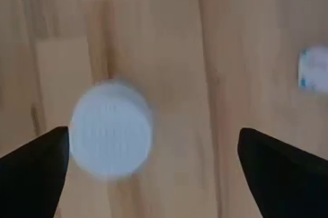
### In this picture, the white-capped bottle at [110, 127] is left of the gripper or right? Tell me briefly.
Left, judging by the image.

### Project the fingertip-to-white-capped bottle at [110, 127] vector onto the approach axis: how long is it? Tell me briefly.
Approx. 33 mm.

